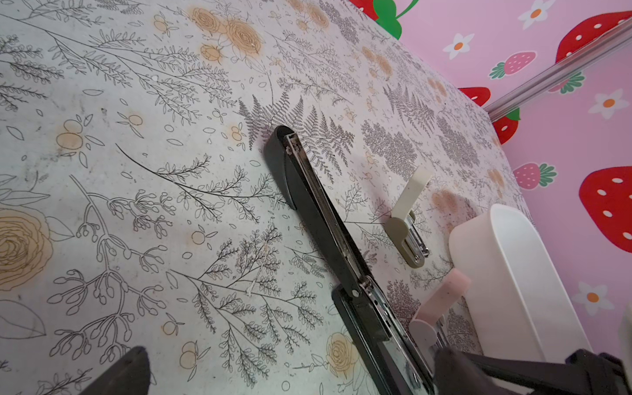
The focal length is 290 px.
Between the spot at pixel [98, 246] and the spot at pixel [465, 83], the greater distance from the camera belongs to the spot at pixel [465, 83].
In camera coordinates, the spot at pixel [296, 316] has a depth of 22.3 cm.
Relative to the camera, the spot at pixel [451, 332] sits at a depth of 34.5 cm.
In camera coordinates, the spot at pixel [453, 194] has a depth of 49.1 cm.
